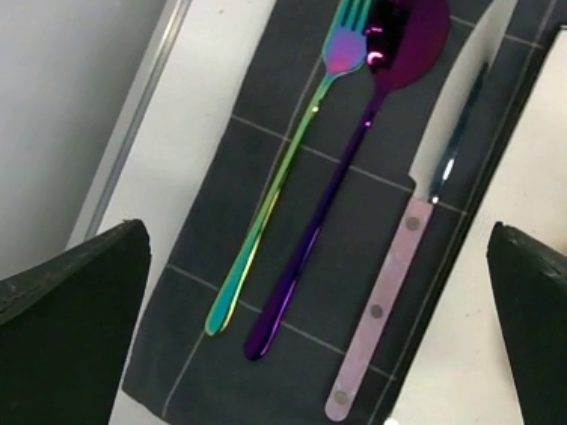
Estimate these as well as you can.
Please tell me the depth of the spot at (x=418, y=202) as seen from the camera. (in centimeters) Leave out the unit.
28.3

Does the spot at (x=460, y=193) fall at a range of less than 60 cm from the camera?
yep

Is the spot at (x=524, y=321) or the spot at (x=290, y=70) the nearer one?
spot at (x=524, y=321)

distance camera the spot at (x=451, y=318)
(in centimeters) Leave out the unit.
27.0

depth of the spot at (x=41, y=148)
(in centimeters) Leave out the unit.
41.5

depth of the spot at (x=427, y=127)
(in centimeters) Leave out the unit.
28.3

